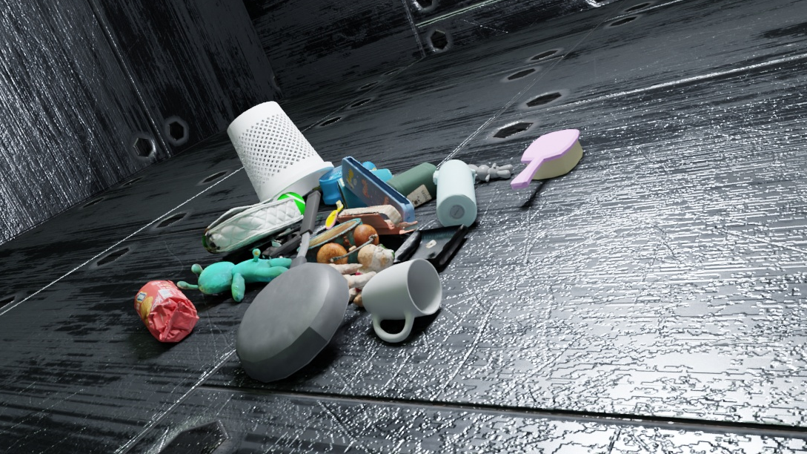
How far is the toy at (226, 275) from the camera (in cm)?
119.9
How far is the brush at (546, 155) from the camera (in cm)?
116.8
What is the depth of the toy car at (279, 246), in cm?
128.6
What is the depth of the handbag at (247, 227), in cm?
136.1
